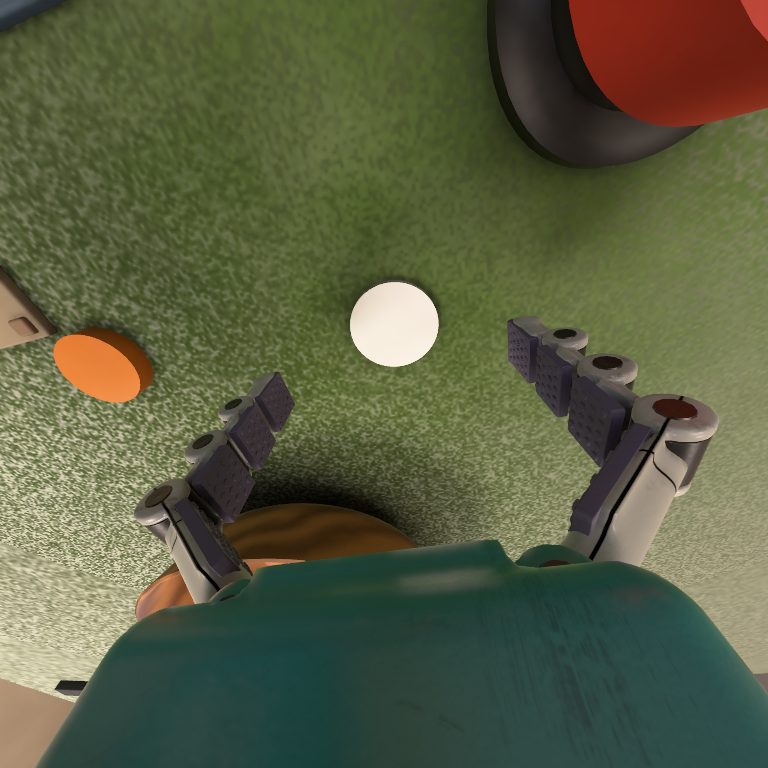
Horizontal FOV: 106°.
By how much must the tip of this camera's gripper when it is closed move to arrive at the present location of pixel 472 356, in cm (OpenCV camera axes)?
(6.2, -1.1, 6.4)

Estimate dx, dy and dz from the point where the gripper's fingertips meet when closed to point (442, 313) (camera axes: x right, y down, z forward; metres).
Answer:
(0.036, -0.038, 0.047)

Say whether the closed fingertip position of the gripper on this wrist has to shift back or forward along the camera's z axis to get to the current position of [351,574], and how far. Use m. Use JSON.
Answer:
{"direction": "back", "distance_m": 0.103}

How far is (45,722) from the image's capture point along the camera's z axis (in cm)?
204.1

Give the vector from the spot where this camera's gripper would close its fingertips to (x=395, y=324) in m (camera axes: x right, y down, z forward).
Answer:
(0.004, -0.031, 0.045)

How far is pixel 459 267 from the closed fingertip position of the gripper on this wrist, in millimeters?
83

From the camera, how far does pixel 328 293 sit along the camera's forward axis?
0.624 feet

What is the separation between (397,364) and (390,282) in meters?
0.058

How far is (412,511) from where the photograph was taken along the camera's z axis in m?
0.312

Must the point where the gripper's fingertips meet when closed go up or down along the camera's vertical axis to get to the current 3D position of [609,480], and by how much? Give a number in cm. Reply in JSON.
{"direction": "down", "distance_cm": 3.0}

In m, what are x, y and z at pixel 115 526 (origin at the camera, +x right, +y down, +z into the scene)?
(-0.314, 0.167, 0.336)

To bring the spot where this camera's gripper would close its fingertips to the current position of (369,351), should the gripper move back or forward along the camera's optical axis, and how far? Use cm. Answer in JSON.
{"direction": "forward", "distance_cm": 5.6}

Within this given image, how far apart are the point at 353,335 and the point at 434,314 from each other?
0.057m

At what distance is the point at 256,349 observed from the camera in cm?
21.3

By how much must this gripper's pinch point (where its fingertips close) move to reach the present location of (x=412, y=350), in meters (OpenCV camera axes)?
(0.016, -0.014, 0.055)

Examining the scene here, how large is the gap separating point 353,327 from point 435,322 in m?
0.056

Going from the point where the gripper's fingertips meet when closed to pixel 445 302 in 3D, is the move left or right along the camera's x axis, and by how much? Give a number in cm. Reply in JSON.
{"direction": "right", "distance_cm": 3.7}

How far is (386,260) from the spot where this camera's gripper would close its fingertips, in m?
0.074

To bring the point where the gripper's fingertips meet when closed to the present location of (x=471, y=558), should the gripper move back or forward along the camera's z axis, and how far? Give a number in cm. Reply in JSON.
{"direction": "back", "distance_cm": 10.5}

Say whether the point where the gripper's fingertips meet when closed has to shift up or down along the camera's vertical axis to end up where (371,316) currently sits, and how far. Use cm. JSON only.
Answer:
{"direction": "up", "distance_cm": 3.5}
